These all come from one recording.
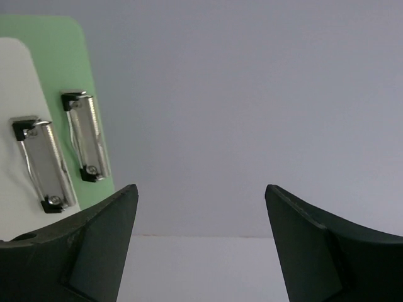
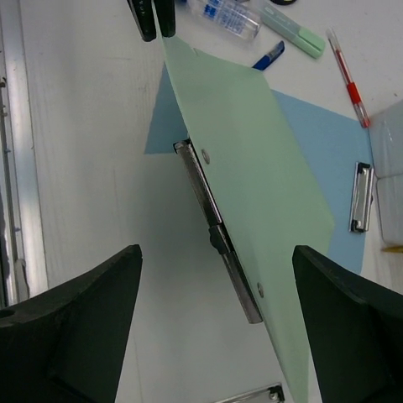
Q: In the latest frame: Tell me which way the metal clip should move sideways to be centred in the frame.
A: left
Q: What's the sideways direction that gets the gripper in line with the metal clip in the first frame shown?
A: left
